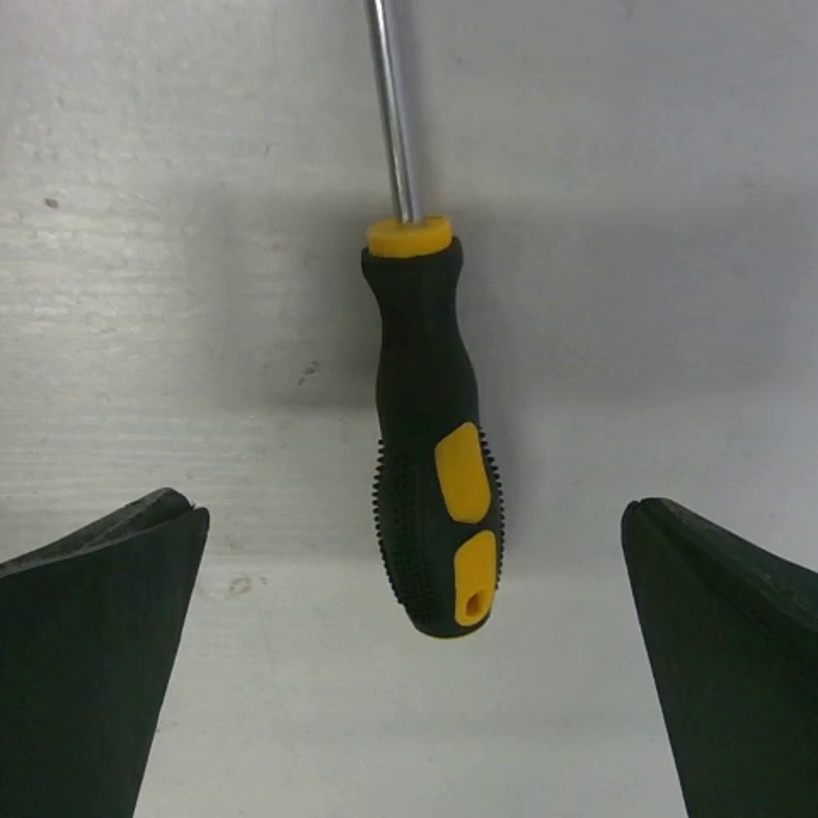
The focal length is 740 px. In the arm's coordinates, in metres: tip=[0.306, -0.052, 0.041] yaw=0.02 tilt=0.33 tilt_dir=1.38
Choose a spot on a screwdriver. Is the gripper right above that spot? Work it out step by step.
Screwdriver: pixel (435, 489)
Where the gripper would land: (404, 471)
Offset right in the image ≈ 0.007 m
Offset up in the image ≈ -0.004 m
Image right, in the arm's axes = (cos(yaw), sin(yaw)) = (cos(0.02), sin(0.02)) = (1.000, 0.020)
Image up, in the arm's axes = (-sin(yaw), cos(yaw)) = (-0.020, 1.000)
Move = offset right * image right + offset up * image up = 0.007 * (1.000, 0.020) + (-0.004) * (-0.020, 1.000) = (0.007, -0.004) m
Goal = tip + move = (0.306, -0.052) + (0.007, -0.004) = (0.313, -0.056) m
Distance to move = sqrt(0.007^2 + (-0.004)^2) = 0.008 m
Lined up (within 0.02 m)? 0.008 < 0.02, so yes
